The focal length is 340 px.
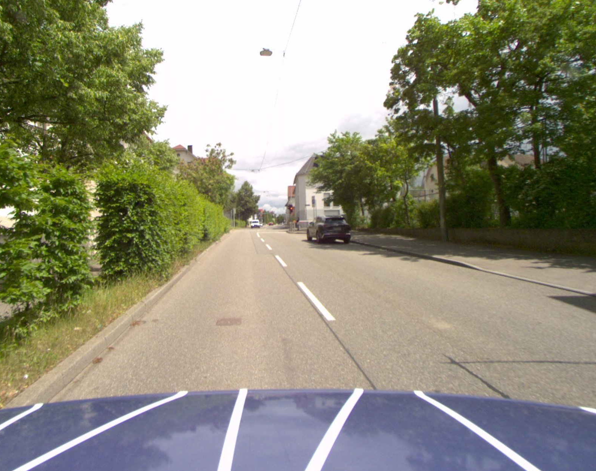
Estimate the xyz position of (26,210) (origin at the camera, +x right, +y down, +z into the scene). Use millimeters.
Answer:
(-2933, -257, 3234)

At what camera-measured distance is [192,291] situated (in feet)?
25.4

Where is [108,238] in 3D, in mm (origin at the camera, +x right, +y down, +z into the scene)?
(-3781, 63, 6238)

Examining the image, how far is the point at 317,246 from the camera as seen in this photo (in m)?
18.3

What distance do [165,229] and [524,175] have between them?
44.4 ft

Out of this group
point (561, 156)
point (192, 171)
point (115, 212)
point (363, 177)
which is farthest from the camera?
point (363, 177)

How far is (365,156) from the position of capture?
27250 millimetres

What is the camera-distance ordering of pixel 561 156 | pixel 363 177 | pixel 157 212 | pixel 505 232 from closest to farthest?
pixel 157 212 < pixel 561 156 < pixel 505 232 < pixel 363 177

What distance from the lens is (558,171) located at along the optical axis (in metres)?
12.5

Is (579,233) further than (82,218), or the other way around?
(579,233)

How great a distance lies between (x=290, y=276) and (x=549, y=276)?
6.04m

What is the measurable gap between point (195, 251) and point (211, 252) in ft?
10.9

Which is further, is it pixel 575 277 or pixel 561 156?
pixel 561 156

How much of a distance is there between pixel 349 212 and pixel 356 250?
21.5 metres

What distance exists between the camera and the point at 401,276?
9315 millimetres

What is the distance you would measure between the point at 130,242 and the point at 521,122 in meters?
13.4

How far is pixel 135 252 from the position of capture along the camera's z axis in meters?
6.54

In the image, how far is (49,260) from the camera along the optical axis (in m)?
4.02

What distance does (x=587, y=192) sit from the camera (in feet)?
39.6

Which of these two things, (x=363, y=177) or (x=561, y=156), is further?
(x=363, y=177)

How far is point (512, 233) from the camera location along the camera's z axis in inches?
577

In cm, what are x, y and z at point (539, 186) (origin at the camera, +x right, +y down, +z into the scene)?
(833, -177, 1368)

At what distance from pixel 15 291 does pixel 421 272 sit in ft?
30.5
